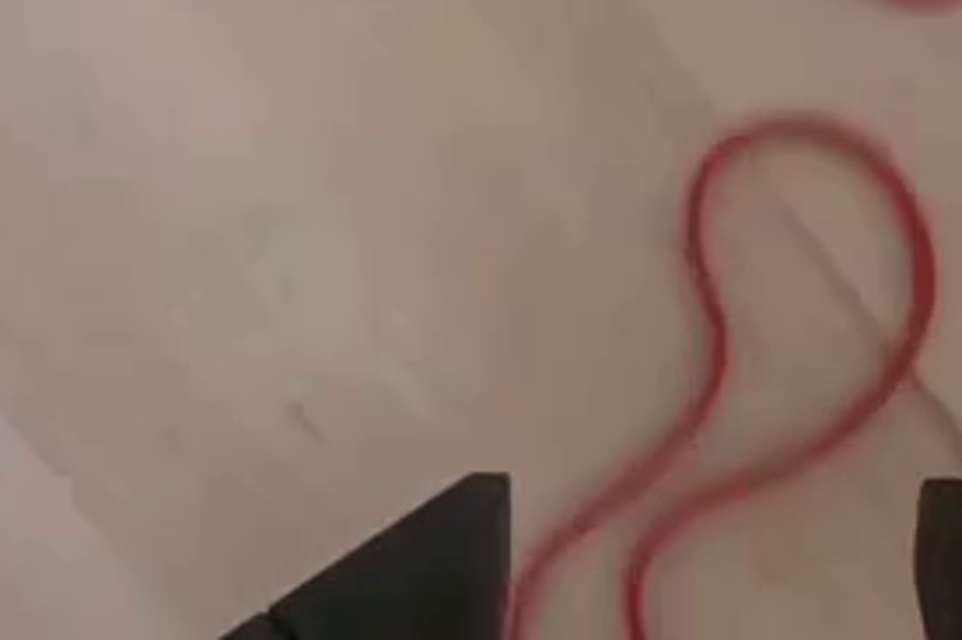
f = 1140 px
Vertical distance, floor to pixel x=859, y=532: 0.0 centimetres
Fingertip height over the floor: 3.1 centimetres
